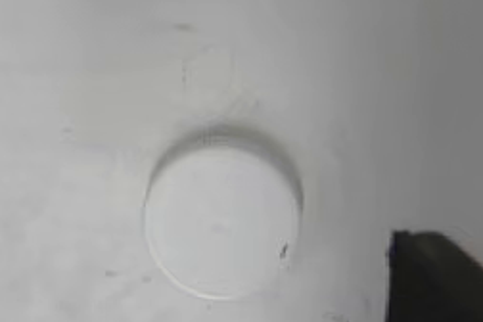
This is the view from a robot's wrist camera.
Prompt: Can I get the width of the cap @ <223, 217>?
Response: Roughly 3.7 cm.

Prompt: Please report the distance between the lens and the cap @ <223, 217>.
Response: Roughly 22.4 cm.

